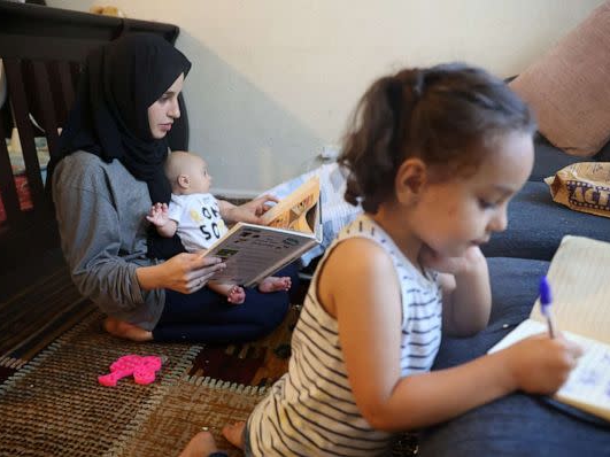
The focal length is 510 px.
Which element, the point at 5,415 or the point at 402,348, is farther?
the point at 5,415

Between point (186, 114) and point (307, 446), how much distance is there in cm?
213

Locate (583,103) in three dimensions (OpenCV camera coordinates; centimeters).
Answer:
(97, -44, 179)

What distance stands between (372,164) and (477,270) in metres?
0.27

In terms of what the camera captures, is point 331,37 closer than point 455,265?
No

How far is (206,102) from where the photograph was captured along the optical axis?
2.56 meters

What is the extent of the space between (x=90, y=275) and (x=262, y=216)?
49 cm

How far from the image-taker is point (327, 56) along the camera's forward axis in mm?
2337

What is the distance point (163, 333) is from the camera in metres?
1.41

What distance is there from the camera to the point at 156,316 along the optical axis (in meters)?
1.39

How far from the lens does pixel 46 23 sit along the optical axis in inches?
67.2

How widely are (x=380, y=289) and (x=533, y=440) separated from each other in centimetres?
23

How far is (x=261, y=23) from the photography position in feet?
7.75

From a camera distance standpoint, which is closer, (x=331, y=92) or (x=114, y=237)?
(x=114, y=237)

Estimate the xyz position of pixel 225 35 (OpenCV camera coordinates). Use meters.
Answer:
(-0.38, -0.92, 2.43)

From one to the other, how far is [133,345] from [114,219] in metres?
0.37

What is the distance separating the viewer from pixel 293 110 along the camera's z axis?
8.10ft

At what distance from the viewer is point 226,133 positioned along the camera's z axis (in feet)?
8.51

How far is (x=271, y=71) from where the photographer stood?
7.97 ft

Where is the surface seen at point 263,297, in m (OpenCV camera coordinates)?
(-0.12, 0.20, 1.47)

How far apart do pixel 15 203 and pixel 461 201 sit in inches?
64.8

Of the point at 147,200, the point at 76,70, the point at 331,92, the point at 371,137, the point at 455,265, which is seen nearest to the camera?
the point at 371,137

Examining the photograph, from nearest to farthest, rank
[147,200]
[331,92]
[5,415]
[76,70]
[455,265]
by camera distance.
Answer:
[455,265]
[5,415]
[147,200]
[76,70]
[331,92]
